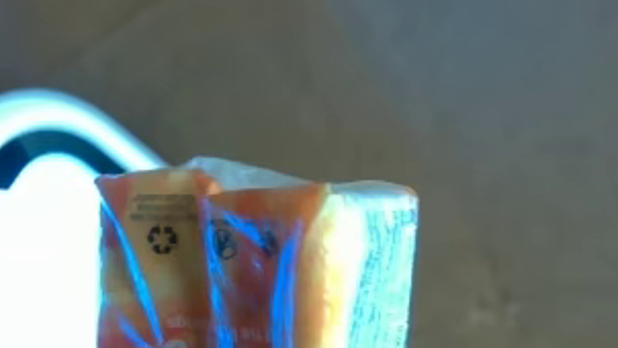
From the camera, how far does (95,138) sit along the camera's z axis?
5.41 inches

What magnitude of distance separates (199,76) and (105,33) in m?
0.032

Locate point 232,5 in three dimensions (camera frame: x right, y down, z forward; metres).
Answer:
(-0.022, -0.048, 0.196)

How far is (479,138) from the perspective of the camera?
0.638 feet

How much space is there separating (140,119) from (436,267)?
0.110 m

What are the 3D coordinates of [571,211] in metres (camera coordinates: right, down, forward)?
(0.079, 0.012, 0.197)

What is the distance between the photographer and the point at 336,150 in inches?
8.24

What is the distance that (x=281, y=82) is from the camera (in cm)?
20.4

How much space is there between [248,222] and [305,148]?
0.406 ft

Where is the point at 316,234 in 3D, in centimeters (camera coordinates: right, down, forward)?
(0.1, 0.8, 8.4)

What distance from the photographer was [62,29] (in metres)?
0.215

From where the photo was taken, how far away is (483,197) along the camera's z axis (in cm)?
20.3

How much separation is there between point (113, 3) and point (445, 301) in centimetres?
14.4

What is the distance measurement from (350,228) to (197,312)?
0.026m

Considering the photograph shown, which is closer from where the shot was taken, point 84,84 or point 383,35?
point 383,35

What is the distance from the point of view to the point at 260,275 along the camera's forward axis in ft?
0.292

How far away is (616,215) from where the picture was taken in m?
0.194

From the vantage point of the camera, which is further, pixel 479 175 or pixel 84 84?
pixel 84 84

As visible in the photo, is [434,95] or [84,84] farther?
[84,84]

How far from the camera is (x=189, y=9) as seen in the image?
7.89 inches

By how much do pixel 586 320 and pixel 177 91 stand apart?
15.3cm
